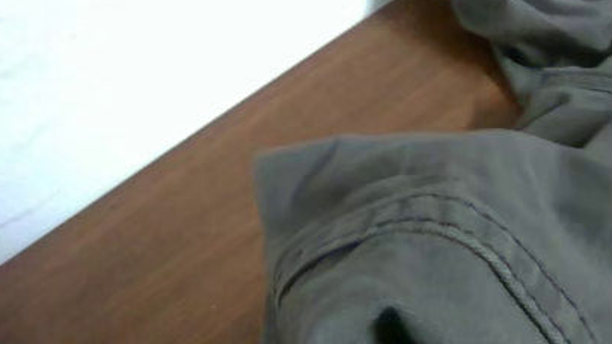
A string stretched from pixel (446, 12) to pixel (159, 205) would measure 26.0 cm.
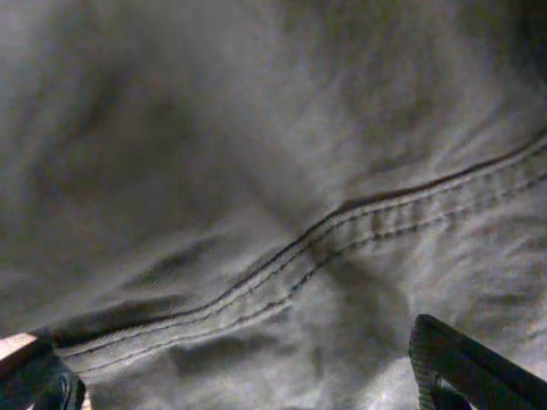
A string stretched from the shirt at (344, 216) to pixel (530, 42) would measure 8.8 cm.
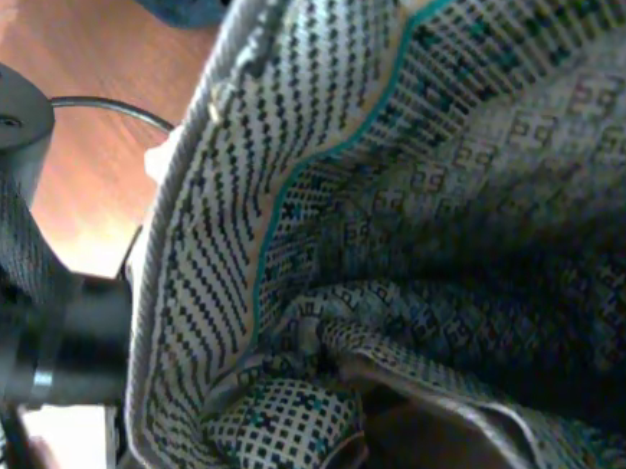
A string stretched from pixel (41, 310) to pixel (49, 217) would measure 37.4 cm.
